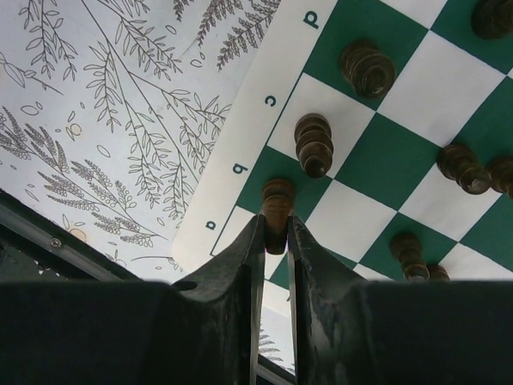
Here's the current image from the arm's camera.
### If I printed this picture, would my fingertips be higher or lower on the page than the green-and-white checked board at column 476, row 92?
Lower

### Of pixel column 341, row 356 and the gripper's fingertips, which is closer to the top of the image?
The gripper's fingertips

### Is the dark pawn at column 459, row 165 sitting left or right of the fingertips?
right

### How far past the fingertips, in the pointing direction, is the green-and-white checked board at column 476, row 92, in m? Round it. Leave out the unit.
0.04

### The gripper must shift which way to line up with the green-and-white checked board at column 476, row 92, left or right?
right

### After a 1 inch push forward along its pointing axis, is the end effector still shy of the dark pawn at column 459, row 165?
No

